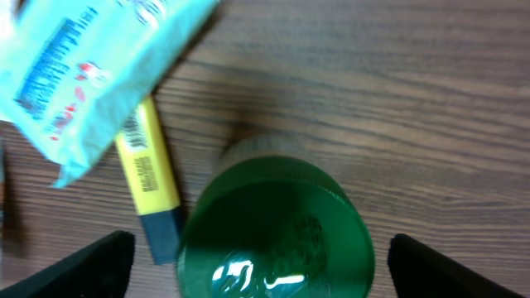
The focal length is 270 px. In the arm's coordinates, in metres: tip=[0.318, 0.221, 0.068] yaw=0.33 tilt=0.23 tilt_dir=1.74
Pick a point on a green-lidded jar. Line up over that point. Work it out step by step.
Green-lidded jar: at (277, 242)
Spot straight below the gripper: (262, 246)
Offset right in the image: about 0.004 m
Offset up in the image: about 0.010 m
Image right, in the arm's axes = (cos(yaw), sin(yaw)) = (cos(0.33), sin(0.33)) = (0.946, 0.324)
Image up, in the arm's axes = (-sin(yaw), cos(yaw)) = (-0.324, 0.946)
Move = offset right * image right + offset up * image up = 0.004 * (0.946, 0.324) + 0.010 * (-0.324, 0.946) = (0.001, 0.011) m
Target = tip + move = (0.318, 0.221) + (0.001, 0.011) = (0.319, 0.232) m
Length of the move = sqrt(0.001^2 + 0.011^2) = 0.011 m
Already lined up (within 0.02 m)? 0.011 < 0.02, so yes
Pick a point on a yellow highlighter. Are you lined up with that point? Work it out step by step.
Yellow highlighter: at (141, 145)
Spot straight below the gripper: (262, 246)
Offset right in the image: about -0.065 m
Offset up in the image: about 0.024 m
Image right, in the arm's axes = (cos(yaw), sin(yaw)) = (cos(0.33), sin(0.33)) = (0.946, 0.324)
Image up, in the arm's axes = (-sin(yaw), cos(yaw)) = (-0.324, 0.946)
Move = offset right * image right + offset up * image up = -0.065 * (0.946, 0.324) + 0.024 * (-0.324, 0.946) = (-0.069, 0.002) m
Target = tip + move = (0.318, 0.221) + (-0.069, 0.002) = (0.249, 0.223) m
Length of the move = sqrt((-0.069)^2 + 0.002^2) = 0.069 m
Lined up (within 0.02 m)? 0.069 >= 0.02, so no
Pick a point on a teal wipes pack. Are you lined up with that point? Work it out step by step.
Teal wipes pack: at (91, 50)
Spot straight below the gripper: (262, 246)
Offset right in the image: about -0.076 m
Offset up in the image: about 0.071 m
Image right, in the arm's axes = (cos(yaw), sin(yaw)) = (cos(0.33), sin(0.33)) = (0.946, 0.324)
Image up, in the arm's axes = (-sin(yaw), cos(yaw)) = (-0.324, 0.946)
Move = offset right * image right + offset up * image up = -0.076 * (0.946, 0.324) + 0.071 * (-0.324, 0.946) = (-0.095, 0.043) m
Target = tip + move = (0.318, 0.221) + (-0.095, 0.043) = (0.223, 0.264) m
Length of the move = sqrt((-0.095)^2 + 0.043^2) = 0.104 m
Lined up (within 0.02 m)? 0.104 >= 0.02, so no
